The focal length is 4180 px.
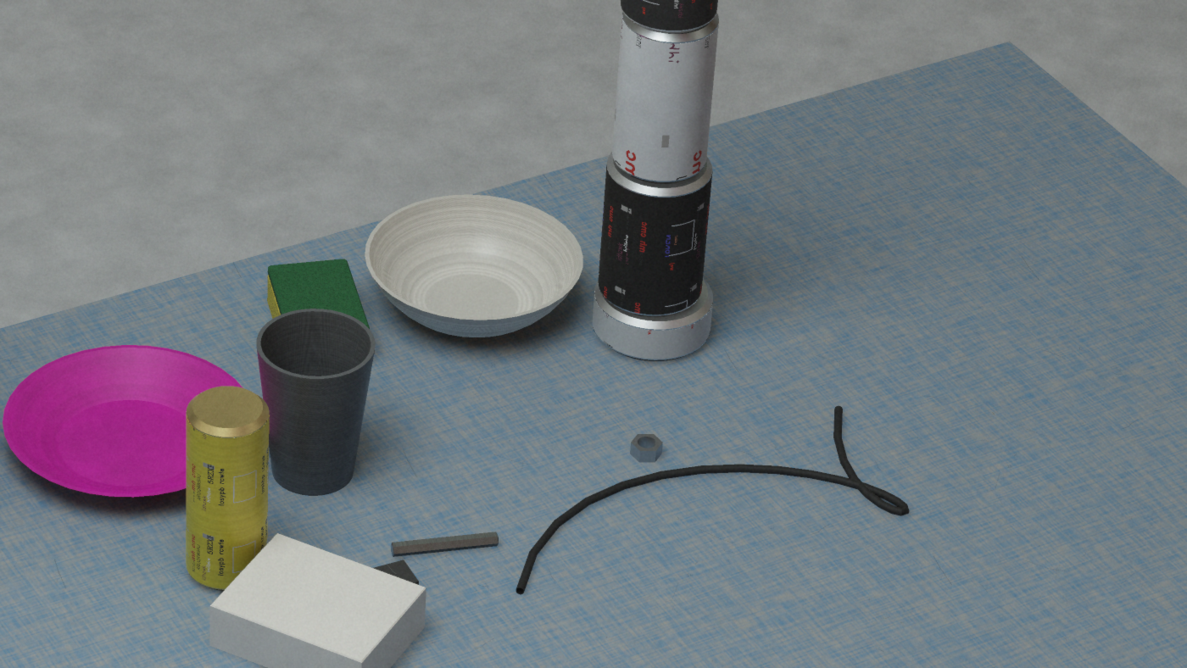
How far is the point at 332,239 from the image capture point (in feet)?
10.070

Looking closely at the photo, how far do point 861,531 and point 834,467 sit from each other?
7.1cm

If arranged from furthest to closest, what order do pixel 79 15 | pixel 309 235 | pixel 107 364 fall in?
pixel 79 15
pixel 309 235
pixel 107 364

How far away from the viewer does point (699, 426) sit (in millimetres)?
2911

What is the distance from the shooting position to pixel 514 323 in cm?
293.8

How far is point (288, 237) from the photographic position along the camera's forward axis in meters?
4.319

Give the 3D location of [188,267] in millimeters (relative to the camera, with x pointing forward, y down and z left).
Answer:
(4266, -68, 413)

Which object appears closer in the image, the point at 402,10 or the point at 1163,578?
the point at 1163,578

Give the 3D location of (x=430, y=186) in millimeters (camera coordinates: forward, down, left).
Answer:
(4412, -156, 172)

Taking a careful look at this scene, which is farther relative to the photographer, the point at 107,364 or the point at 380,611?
the point at 107,364

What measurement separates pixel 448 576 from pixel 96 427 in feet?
0.926

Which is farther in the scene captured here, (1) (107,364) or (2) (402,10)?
(2) (402,10)

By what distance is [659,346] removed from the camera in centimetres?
295.8

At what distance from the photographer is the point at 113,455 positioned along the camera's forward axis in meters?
2.839

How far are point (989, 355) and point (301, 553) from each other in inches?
22.32

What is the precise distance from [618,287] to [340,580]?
0.361 metres

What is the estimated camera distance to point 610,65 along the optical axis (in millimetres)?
4624

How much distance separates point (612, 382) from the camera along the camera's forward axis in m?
2.947

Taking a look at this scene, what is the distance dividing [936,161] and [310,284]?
20.81 inches

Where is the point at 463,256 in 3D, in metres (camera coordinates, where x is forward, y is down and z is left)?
(3.045, -0.057, 0.095)

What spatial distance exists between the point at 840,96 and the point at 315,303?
53.1 cm

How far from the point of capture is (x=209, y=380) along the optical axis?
2.890m

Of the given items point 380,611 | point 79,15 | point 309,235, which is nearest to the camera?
point 380,611
